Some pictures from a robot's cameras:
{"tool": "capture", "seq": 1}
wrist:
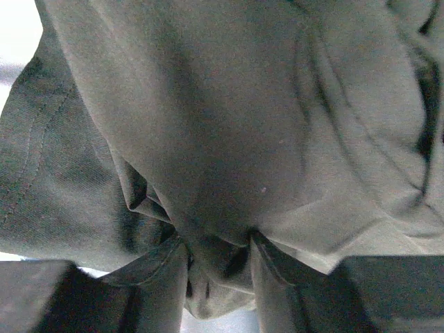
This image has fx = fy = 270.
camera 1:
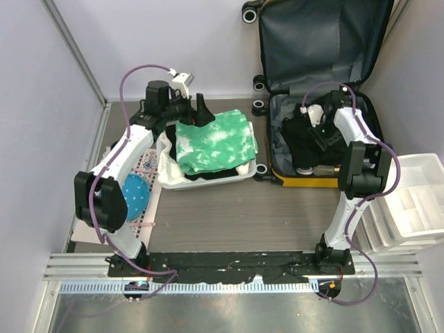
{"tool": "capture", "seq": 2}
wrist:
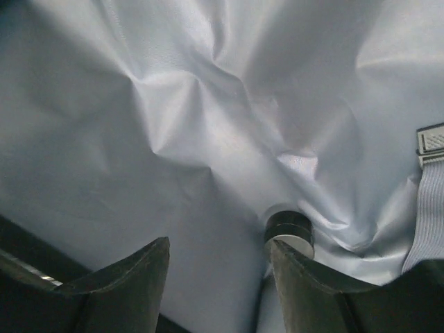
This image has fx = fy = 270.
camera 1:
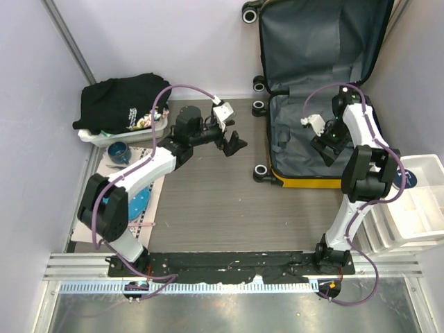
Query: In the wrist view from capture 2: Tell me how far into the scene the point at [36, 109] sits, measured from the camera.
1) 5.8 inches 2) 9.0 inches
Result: 1) 5.8 inches
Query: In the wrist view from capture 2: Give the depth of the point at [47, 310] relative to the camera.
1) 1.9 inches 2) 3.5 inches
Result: 1) 1.9 inches
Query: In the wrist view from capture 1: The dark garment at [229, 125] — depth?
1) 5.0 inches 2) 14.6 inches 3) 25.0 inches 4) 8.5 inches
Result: 1) 5.0 inches
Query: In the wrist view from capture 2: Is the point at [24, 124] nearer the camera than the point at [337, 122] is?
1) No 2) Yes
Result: 2) Yes
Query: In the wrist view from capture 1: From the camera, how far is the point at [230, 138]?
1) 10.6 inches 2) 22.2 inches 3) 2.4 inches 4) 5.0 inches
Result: 4) 5.0 inches
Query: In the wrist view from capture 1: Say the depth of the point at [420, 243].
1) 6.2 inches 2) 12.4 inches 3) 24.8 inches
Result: 1) 6.2 inches
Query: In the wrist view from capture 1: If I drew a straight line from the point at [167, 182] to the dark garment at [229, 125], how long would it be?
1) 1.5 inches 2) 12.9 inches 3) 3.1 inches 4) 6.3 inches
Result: 1) 1.5 inches
